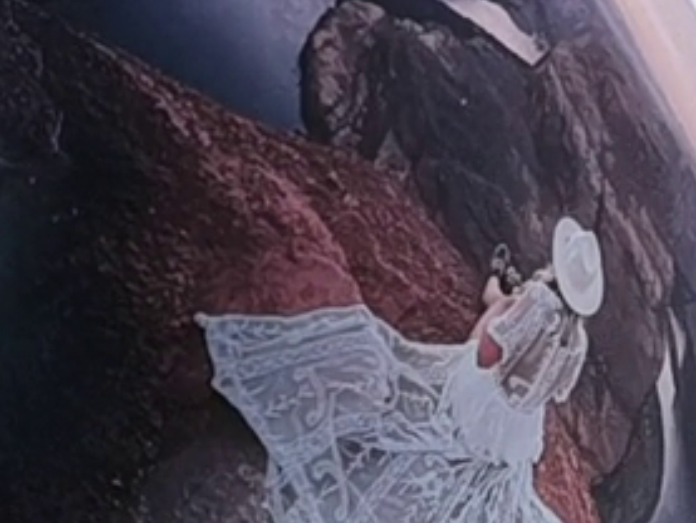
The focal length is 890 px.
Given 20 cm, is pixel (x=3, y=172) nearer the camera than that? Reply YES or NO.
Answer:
YES
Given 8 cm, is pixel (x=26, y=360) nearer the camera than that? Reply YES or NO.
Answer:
NO
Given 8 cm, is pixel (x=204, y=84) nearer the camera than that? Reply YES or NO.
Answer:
NO
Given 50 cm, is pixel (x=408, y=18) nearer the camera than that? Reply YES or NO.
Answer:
YES
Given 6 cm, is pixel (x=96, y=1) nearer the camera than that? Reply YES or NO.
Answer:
NO
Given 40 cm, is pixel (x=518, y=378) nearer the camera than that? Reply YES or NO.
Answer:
YES
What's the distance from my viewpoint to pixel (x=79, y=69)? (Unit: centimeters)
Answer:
14.3 cm
